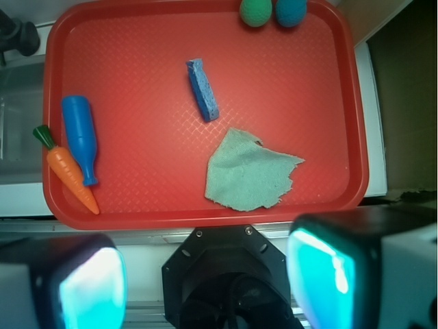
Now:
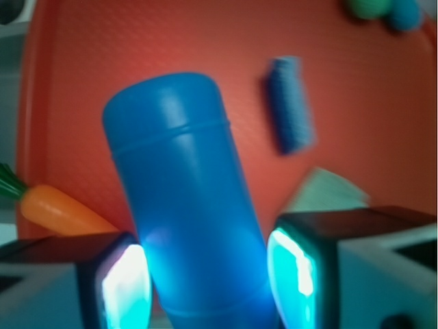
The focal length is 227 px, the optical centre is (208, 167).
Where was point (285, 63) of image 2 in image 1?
[194, 62]
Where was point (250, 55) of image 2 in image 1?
[180, 61]
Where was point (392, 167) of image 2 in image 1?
[289, 124]
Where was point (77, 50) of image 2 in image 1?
[75, 69]
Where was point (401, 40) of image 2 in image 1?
[291, 35]
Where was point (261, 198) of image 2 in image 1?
[193, 150]
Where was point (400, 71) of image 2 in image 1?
[290, 57]
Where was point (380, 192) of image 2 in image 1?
[281, 142]
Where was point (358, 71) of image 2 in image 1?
[256, 62]
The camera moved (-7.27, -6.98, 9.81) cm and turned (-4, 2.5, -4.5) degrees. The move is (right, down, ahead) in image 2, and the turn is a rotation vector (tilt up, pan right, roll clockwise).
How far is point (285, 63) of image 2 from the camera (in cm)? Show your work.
Same point in image 1: (194, 62)
Lens distortion: small
With the camera's turn undone = (194, 62) rotated by (4, -2.5, 4.5) degrees = (193, 41)
Shift in x = 193 − 285 = -92 px
Pixels from centre = 193 − 208 = -15 px
Depth = (focal length × move right − pixels from centre × move ahead) / shift = (227 × (-7.27) − (-15) × 9.81) / (-92) = (-1650.29 − (-147.15)) / (-92) = -1503.14 / (-92) = 16.3 cm
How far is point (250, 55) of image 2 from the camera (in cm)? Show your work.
Same point in image 1: (180, 61)
Lens distortion: small
With the camera's turn undone = (180, 61) rotated by (4, -2.5, 4.5) degrees = (178, 38)
Shift in x = 178 − 250 = -72 px
Pixels from centre = 178 − 208 = -30 px
Depth = (focal length × move right − pixels from centre × move ahead) / shift = (227 × (-7.27) − (-30) × 9.81) / (-72) = (-1650.29 − (-294.3)) / (-72) = -1355.99 / (-72) = 18.8 cm
